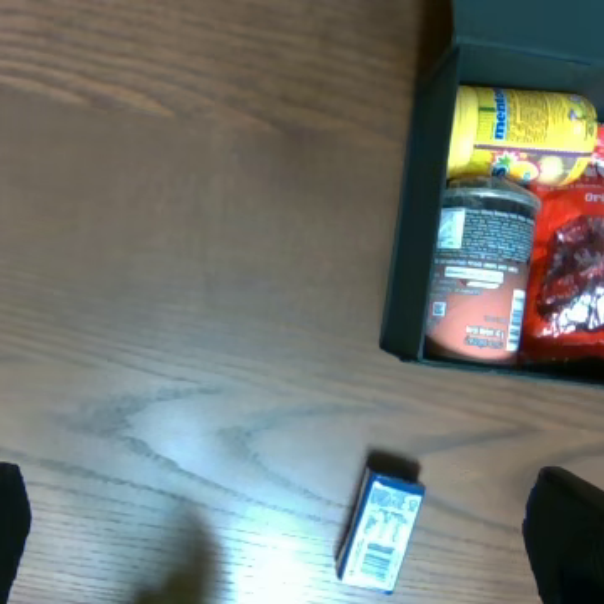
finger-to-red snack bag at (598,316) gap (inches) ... 12
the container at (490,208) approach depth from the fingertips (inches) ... 9
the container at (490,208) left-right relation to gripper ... right
